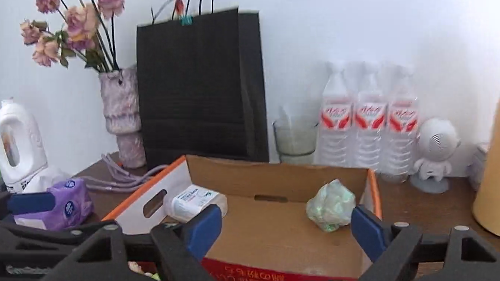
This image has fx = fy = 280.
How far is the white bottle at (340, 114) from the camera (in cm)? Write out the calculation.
Physical span ≈ 5.8 cm
Edges: (320, 113), (352, 116)
Apparent span = √((352 - 320)² + (116 - 113)²) = 32 px
Depth = focal length · physical span / apparent span = 280 · 5.8 / 32 = 50.8 cm
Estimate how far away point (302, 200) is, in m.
0.453
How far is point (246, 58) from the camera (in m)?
0.450
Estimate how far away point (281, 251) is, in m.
0.346
